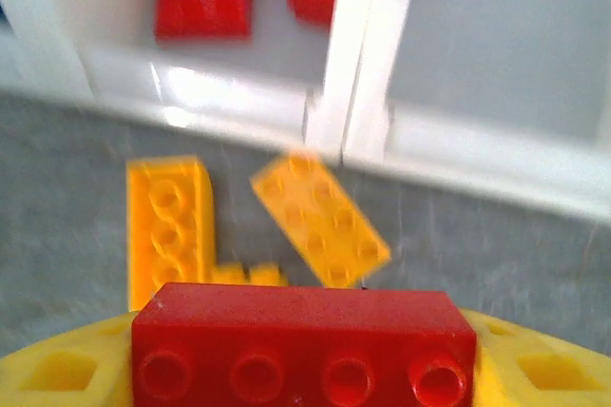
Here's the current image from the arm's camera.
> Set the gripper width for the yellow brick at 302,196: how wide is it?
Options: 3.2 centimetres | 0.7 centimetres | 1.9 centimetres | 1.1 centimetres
3.2 centimetres
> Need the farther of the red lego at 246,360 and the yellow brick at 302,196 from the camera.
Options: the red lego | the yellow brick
the yellow brick
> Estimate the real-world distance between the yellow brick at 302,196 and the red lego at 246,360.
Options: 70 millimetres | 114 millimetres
114 millimetres
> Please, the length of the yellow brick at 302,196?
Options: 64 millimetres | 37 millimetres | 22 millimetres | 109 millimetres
64 millimetres
